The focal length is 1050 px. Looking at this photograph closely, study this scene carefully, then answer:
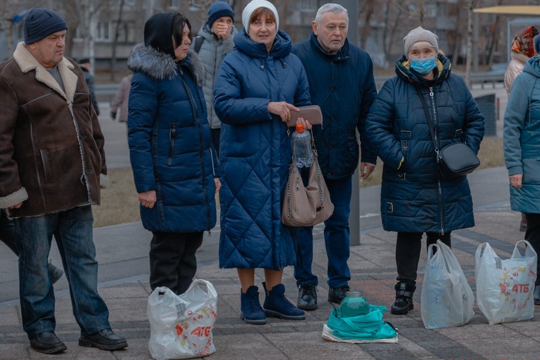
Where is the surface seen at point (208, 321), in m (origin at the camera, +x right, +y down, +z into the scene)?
(-0.33, 0.76, 5.64)

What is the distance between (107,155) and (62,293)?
11.2m

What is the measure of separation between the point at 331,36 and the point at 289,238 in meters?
1.31

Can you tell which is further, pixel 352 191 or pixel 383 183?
pixel 352 191

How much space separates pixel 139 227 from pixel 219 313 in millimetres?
3707

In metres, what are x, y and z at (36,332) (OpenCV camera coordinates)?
(-1.29, 0.84, 5.79)

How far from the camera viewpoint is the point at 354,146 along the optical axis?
22.5 ft

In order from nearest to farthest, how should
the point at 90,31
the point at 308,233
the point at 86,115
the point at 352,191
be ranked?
the point at 86,115
the point at 308,233
the point at 352,191
the point at 90,31

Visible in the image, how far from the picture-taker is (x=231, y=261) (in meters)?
6.24

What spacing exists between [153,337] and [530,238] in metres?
2.76

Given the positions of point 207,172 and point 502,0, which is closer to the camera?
point 207,172

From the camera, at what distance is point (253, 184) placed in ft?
20.2

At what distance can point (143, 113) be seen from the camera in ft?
19.6

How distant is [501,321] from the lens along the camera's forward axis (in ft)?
20.9

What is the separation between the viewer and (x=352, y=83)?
680cm

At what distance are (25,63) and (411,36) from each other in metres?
2.41

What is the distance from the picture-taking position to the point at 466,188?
6658 mm

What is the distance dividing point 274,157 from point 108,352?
1.48m

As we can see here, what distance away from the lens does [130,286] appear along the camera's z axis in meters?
7.53

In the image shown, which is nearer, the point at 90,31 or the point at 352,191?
the point at 352,191

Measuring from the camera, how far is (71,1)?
48846mm

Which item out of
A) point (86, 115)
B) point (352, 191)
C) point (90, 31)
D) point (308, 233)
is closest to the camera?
point (86, 115)

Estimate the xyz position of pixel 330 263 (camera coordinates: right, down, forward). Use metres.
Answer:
(0.40, 0.55, 6.98)
